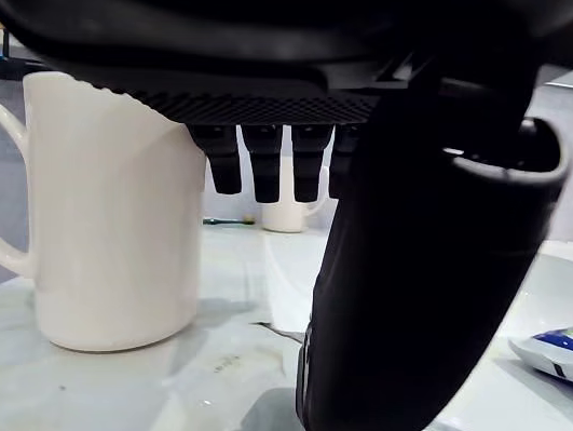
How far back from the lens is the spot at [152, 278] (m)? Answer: The depth is 0.148 meters.
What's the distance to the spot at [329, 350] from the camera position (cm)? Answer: Maybe 6.0 centimeters.
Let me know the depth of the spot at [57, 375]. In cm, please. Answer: Roughly 13.8 centimeters.
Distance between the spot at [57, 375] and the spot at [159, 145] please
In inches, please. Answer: About 4.0 inches apart.
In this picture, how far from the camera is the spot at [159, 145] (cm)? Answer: 13.8 centimeters, roughly.
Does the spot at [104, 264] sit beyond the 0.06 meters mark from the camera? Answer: yes
